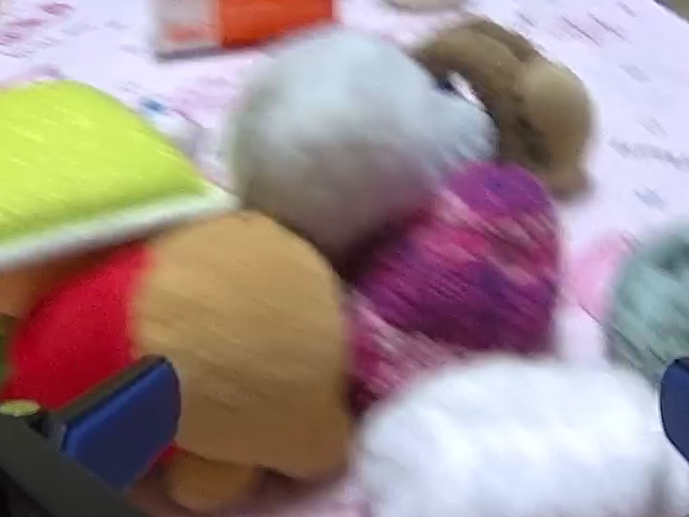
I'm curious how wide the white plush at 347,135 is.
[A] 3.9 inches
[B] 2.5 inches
[B]
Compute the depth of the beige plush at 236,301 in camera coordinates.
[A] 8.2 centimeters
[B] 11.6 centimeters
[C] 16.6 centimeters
[C]
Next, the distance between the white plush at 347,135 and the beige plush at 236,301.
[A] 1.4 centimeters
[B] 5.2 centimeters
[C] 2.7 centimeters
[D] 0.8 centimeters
[B]
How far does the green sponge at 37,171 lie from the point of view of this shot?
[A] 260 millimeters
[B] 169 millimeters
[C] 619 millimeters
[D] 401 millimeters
[B]
